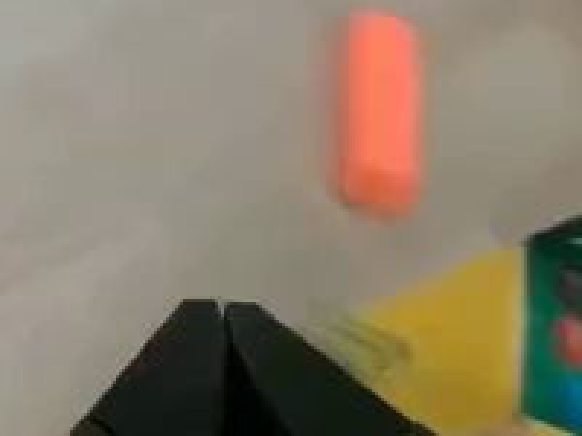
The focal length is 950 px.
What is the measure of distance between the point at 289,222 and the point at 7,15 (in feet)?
0.312

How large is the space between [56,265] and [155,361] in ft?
0.461

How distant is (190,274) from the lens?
0.794ft

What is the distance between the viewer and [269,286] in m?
0.256

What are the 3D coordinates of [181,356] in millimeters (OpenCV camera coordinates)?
(-10, 13, 88)

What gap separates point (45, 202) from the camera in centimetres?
22.2

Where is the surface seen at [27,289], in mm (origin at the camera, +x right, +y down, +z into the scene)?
(-62, 17, 214)

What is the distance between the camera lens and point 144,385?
0.263 ft

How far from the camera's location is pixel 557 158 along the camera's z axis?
342mm

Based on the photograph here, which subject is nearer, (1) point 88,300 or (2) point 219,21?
(1) point 88,300

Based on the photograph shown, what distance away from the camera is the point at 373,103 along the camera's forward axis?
28.2cm

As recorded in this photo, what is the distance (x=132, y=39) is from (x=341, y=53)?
7.1 cm

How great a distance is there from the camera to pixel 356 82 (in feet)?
0.924

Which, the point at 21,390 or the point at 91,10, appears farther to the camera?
the point at 91,10

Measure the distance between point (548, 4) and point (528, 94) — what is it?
0.142ft

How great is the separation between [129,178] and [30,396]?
0.061 m

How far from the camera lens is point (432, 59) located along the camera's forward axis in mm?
317

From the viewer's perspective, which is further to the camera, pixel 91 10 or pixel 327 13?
pixel 327 13

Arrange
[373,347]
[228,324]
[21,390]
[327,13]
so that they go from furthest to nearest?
[327,13] → [373,347] → [21,390] → [228,324]

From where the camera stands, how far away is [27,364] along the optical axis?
8.25 inches

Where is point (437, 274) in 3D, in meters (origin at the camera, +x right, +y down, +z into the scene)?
(0.042, 0.017, 0.294)

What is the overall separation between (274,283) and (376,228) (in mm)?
42

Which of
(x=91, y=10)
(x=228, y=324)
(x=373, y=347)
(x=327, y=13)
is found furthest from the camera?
(x=327, y=13)
